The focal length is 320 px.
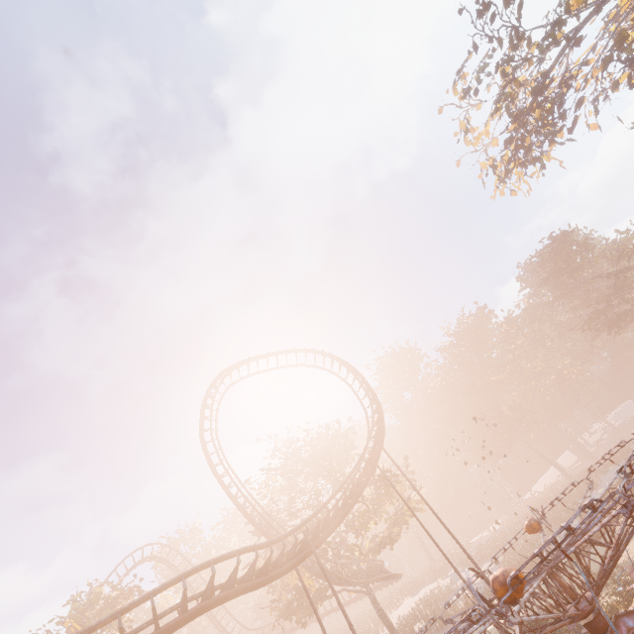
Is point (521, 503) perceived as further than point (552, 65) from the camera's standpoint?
Yes

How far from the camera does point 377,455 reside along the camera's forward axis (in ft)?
70.7

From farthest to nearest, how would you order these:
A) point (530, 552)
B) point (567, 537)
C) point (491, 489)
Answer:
1. point (491, 489)
2. point (530, 552)
3. point (567, 537)

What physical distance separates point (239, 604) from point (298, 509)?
5328 cm

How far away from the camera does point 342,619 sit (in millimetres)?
66625

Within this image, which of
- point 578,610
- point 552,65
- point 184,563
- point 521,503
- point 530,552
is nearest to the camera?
point 578,610

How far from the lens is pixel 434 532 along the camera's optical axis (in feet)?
244

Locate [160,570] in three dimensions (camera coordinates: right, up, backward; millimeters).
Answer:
(-30162, -48929, -61281)

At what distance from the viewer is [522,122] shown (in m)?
24.5

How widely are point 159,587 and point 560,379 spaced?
273 ft

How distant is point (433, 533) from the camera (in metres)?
73.2

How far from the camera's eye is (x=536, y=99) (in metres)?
22.3

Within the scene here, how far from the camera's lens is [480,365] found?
67.8 m

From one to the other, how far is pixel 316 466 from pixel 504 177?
30.0m

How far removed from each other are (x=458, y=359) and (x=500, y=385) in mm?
11733

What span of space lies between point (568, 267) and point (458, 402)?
110 feet

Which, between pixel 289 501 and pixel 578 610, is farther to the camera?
pixel 289 501

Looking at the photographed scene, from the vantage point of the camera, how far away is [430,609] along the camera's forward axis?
33.8 metres

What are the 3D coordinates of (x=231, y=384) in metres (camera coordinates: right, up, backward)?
(-7.21, -5.71, -26.67)

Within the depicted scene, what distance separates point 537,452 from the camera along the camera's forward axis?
55188mm

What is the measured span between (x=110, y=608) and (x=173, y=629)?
835 inches

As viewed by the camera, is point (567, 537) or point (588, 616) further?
point (588, 616)

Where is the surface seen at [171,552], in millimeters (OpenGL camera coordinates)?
(-27526, -44624, -60125)
